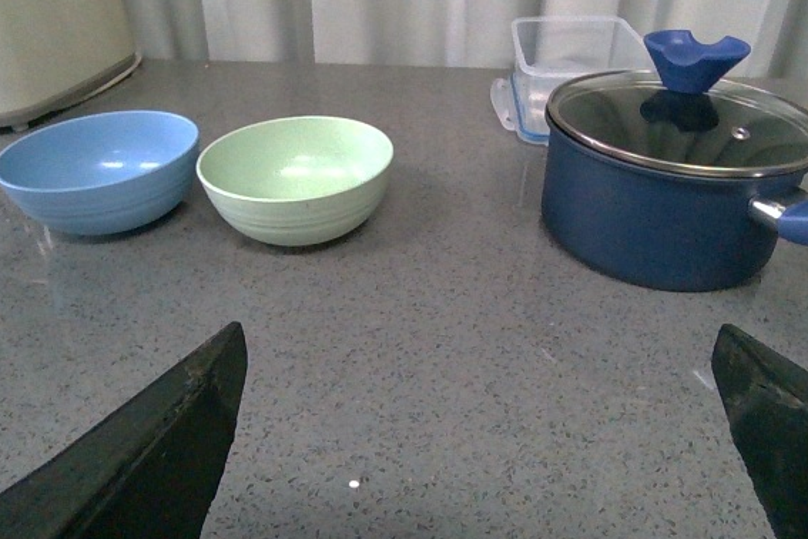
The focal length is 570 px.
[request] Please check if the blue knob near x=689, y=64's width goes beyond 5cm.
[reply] Nope.
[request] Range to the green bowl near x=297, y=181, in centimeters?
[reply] Roughly 45cm.
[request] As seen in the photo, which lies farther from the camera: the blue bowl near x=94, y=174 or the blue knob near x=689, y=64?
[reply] The blue bowl.
